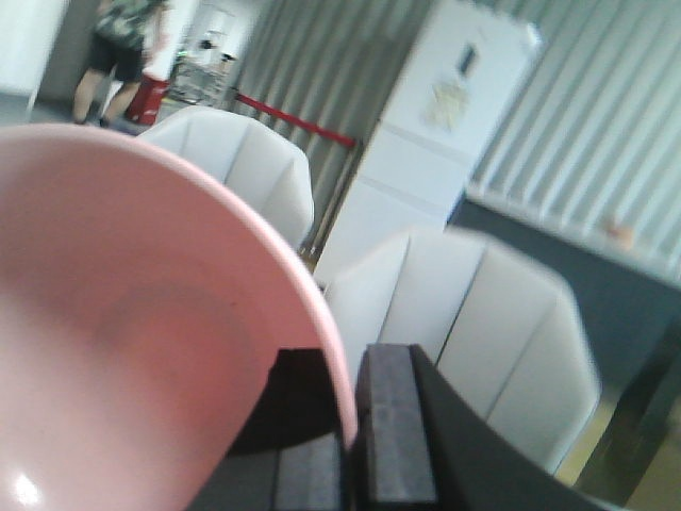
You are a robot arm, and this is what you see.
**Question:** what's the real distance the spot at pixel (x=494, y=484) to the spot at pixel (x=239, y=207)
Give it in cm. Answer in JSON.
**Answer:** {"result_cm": 6.7}

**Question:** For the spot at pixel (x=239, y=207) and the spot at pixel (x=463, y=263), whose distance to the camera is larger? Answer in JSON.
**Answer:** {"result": "spot at pixel (x=463, y=263)"}

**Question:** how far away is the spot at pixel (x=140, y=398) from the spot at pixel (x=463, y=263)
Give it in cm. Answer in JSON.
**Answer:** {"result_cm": 89.3}

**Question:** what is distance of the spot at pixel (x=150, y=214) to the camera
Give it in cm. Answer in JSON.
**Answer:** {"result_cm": 13.8}

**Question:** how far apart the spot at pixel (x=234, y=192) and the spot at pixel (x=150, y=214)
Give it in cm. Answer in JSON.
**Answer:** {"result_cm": 130.4}

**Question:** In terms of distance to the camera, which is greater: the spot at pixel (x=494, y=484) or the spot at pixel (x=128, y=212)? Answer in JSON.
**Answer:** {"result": "spot at pixel (x=128, y=212)"}

